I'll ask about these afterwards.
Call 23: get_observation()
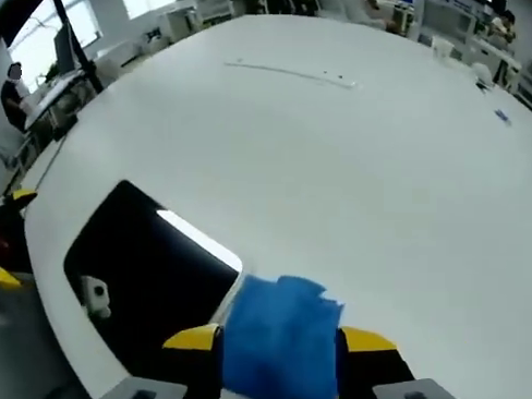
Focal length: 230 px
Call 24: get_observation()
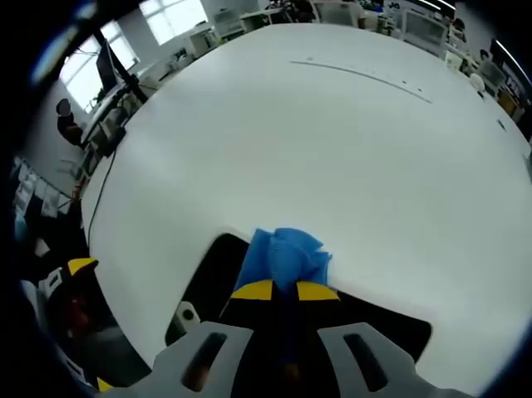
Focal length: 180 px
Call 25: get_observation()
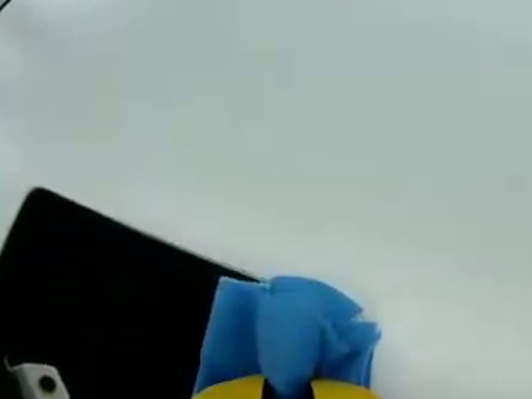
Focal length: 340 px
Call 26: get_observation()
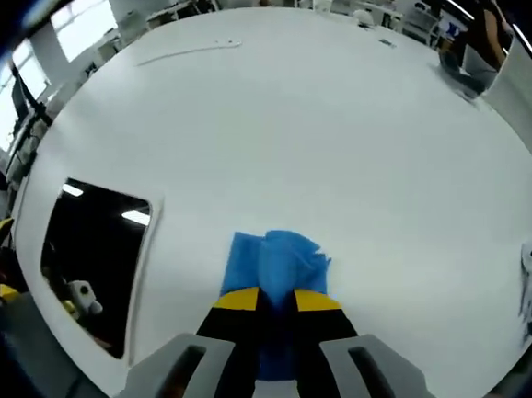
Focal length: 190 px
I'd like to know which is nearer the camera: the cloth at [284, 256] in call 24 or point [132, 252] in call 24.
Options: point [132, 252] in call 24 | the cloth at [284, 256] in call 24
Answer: the cloth at [284, 256] in call 24
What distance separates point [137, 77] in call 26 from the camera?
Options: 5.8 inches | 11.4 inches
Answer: 11.4 inches
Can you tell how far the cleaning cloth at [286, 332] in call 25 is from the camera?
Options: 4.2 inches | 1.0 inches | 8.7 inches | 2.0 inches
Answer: 4.2 inches
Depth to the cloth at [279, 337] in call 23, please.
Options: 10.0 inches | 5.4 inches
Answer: 5.4 inches
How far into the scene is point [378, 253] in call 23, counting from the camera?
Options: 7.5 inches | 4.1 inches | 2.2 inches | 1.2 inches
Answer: 7.5 inches
